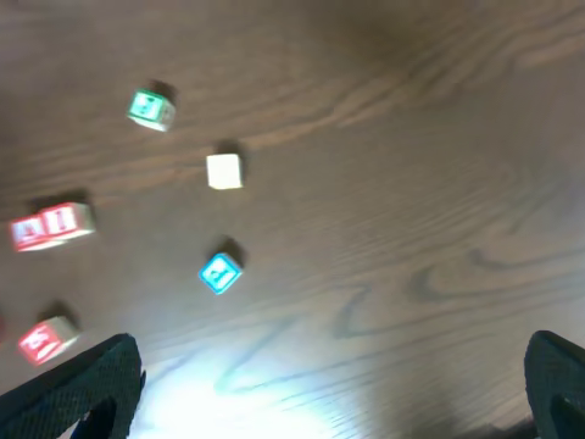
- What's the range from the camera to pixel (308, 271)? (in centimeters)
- ~43.3 cm
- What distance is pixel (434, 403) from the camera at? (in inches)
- ~16.7 in
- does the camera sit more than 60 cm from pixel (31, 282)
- nope
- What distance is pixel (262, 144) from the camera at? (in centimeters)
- ~44.2 cm
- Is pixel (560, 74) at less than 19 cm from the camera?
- nope
